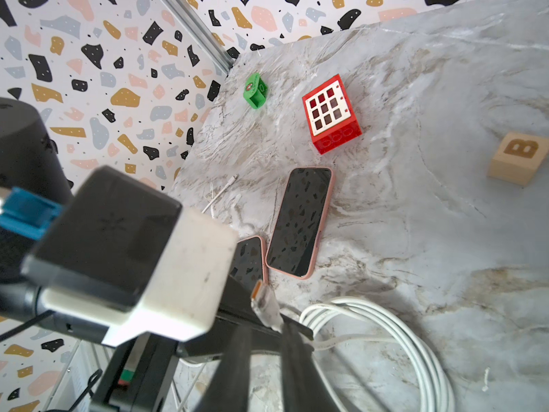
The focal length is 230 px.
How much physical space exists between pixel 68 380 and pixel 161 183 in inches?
19.33

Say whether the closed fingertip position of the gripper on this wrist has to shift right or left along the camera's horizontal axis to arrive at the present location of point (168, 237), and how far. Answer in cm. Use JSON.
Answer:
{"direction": "left", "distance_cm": 2.7}

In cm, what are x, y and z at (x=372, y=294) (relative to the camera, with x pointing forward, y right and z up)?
(25.5, 10.5, -8.9)

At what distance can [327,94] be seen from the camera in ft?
1.14

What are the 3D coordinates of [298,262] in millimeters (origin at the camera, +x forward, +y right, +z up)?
(307, 30, -69)

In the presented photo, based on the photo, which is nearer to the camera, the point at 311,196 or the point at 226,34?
the point at 311,196

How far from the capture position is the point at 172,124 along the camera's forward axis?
0.62 meters

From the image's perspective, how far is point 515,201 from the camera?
219mm

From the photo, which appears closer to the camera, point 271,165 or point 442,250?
point 442,250

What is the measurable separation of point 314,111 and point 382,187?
0.15 meters

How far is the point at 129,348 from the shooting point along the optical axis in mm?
110

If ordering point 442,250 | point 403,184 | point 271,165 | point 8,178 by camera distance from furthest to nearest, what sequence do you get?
point 271,165 → point 403,184 → point 442,250 → point 8,178

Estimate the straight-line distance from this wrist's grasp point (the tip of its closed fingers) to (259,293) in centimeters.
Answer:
2.2

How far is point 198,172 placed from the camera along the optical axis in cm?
53.5

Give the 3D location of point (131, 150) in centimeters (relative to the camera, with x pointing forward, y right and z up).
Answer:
(57.0, -36.3, 13.1)

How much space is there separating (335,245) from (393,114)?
0.596ft

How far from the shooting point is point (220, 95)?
60.2 cm

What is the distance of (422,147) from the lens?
0.28 metres

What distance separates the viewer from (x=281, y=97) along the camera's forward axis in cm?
46.1

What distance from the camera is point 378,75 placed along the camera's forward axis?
1.148 feet

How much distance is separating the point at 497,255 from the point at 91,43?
73.4 centimetres

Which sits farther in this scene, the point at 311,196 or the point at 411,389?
the point at 311,196

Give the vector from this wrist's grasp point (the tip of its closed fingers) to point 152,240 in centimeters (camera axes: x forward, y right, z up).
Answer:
(-3.4, -3.0, 4.1)

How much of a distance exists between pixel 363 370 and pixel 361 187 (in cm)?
19.2

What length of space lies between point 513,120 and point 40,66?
73.9 centimetres

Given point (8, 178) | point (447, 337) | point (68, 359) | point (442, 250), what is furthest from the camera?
point (68, 359)

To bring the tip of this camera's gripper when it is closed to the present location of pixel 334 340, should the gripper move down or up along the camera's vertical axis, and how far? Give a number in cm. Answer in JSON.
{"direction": "down", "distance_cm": 8.8}
